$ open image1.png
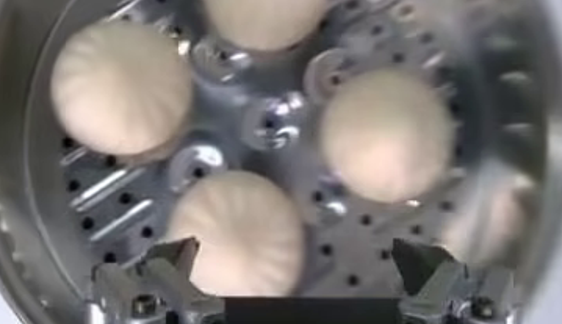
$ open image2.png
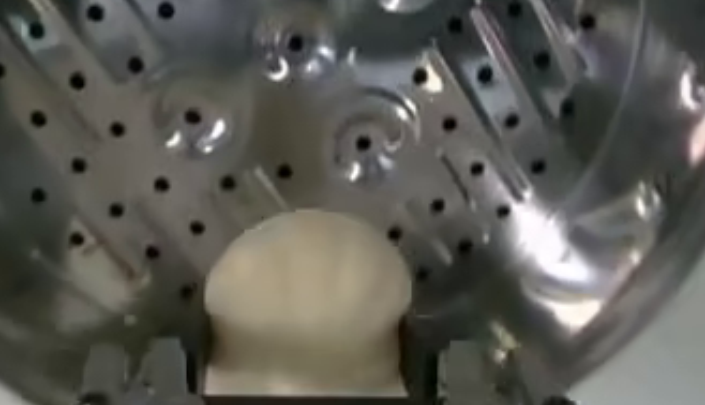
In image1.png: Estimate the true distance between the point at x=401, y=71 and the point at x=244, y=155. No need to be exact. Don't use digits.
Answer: One hundred four millimetres
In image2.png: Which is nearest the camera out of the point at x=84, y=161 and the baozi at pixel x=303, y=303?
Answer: The baozi at pixel x=303, y=303
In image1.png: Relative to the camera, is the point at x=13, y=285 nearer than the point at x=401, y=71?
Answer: Yes
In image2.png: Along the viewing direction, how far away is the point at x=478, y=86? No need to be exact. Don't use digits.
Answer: Two hundred ninety-four millimetres
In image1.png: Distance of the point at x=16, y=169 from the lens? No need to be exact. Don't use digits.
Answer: Two hundred seventy-four millimetres
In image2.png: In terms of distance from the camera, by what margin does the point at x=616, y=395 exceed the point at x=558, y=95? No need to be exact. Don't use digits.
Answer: Two hundred seventy-two millimetres
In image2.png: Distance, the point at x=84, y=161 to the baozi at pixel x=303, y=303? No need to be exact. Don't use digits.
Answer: One hundred twenty-three millimetres
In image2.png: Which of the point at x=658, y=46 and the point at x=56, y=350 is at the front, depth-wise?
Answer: The point at x=56, y=350
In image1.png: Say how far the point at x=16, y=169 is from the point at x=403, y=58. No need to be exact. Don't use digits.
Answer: Two hundred thirty-six millimetres
